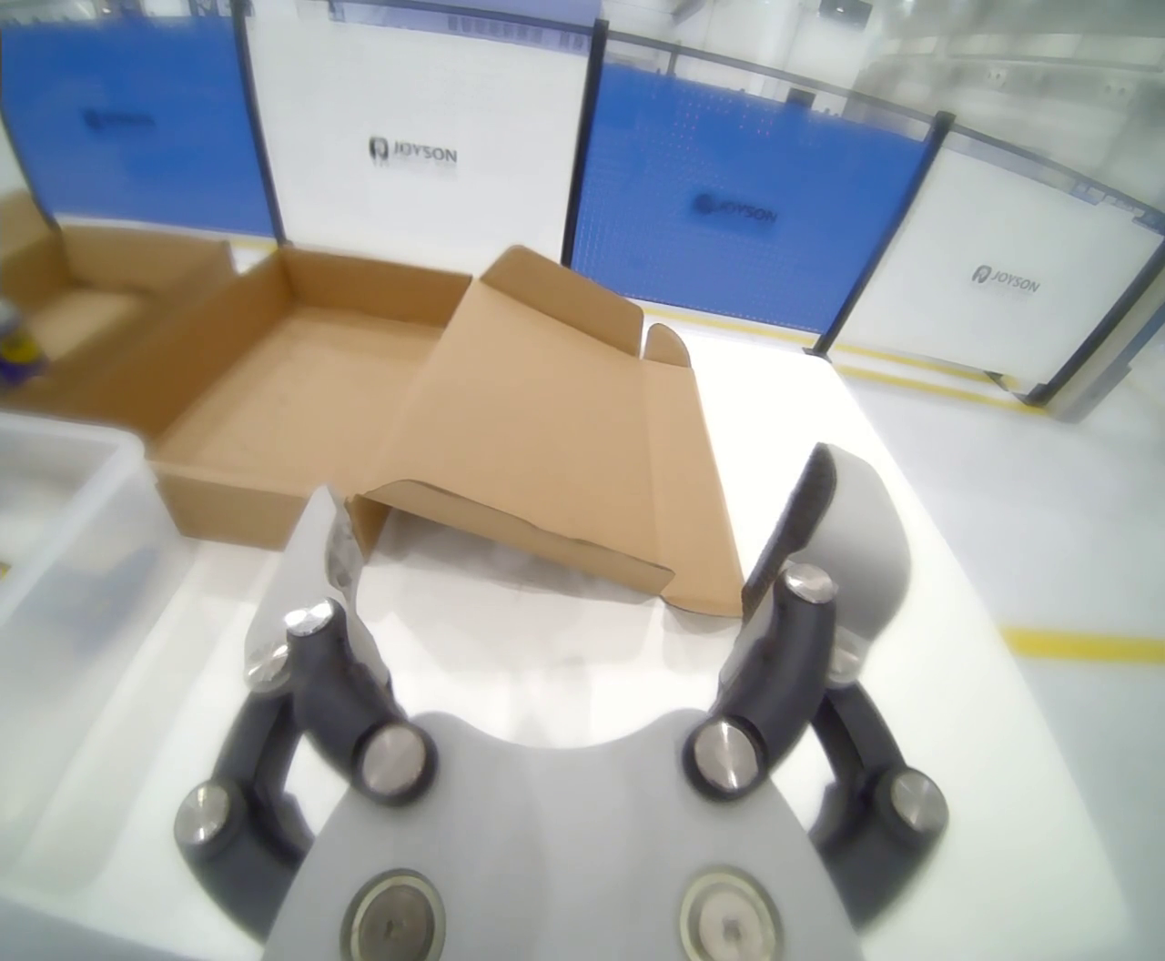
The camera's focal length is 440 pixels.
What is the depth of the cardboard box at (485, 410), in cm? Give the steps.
True size ≈ 48.8 cm
Opposite edges: (123, 357), (709, 444)
Size in pixels = √((709 - 123)² + (444 - 357)²) = 592 px
Depth = focal length · true size / size in pixels = 440 · 48.8 / 592 = 36.3 cm
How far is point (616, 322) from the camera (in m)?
0.500
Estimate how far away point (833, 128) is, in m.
1.800
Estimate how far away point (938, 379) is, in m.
2.578
